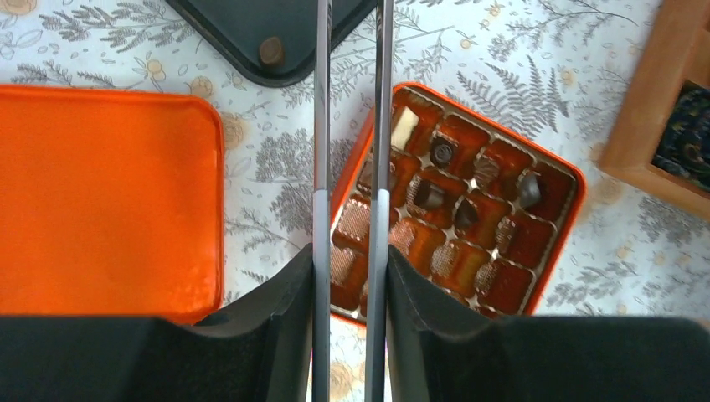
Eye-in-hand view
Query: how far left or right do the fingers have to go to be in line with the tray at 486,255
A: right by 11 centimetres
B: left by 11 centimetres
Result: A
Query: Identify whether the wooden box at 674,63 is left or right of the gripper in the image.
A: left
B: right
Result: B
Query: Give the lateral move that would center the gripper on the orange lid.
A: left by 19 centimetres
B: right by 19 centimetres
Result: A
Query: how far ahead along the gripper direction is the orange lid
A: 13 centimetres
B: 4 centimetres
C: 2 centimetres
D: 7 centimetres
Result: A
Query: Along the line the hand is pointing, how far ahead of the fingertips does the wooden box lie?
A: 22 centimetres
B: 11 centimetres
Result: A
